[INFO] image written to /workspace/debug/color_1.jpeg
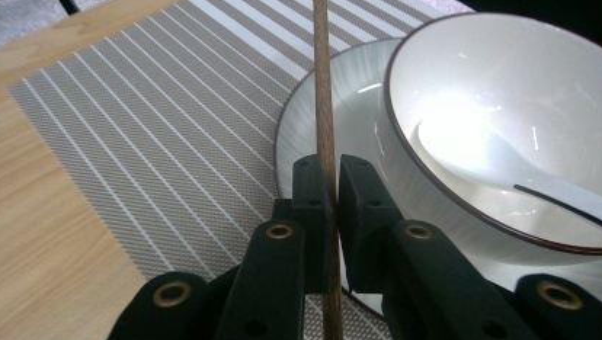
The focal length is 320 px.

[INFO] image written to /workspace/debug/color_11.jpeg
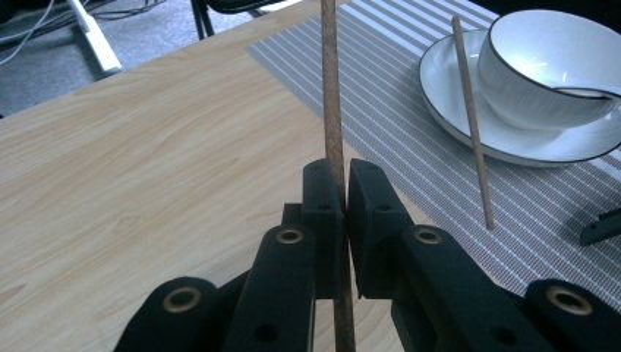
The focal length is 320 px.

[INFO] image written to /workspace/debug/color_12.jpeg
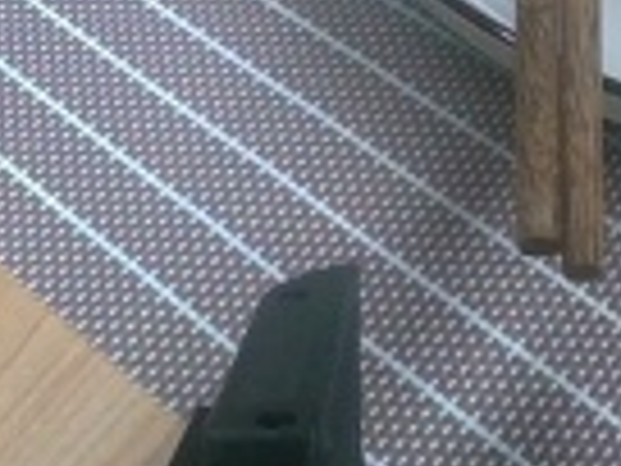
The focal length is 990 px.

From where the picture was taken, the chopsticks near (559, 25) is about 10.3 centimetres away.
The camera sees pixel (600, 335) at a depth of 13.5 centimetres.
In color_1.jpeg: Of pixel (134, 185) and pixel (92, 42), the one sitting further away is pixel (92, 42).
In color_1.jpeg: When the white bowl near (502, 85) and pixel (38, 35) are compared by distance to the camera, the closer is the white bowl near (502, 85).
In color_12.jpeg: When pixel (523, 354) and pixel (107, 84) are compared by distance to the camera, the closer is pixel (523, 354).
